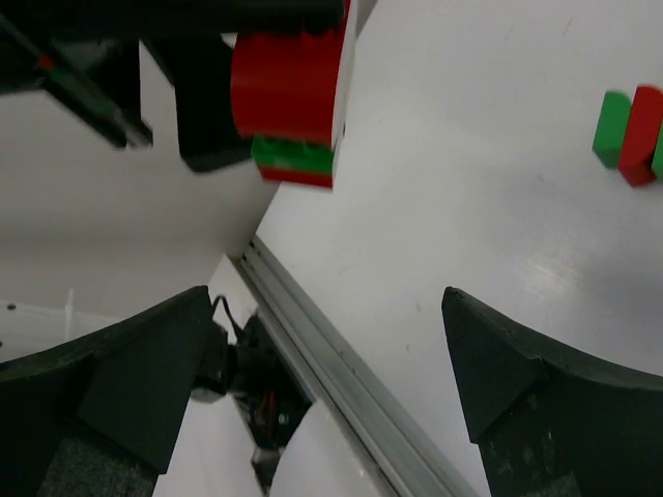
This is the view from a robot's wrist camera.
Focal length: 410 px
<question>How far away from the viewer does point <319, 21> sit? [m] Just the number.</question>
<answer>0.114</answer>
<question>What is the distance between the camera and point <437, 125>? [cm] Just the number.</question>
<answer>46.2</answer>
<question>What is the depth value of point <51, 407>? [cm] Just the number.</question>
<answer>6.9</answer>
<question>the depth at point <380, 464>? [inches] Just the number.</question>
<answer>15.0</answer>
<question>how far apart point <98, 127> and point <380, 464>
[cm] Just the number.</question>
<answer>36.3</answer>
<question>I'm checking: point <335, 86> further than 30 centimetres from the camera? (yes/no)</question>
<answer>no</answer>
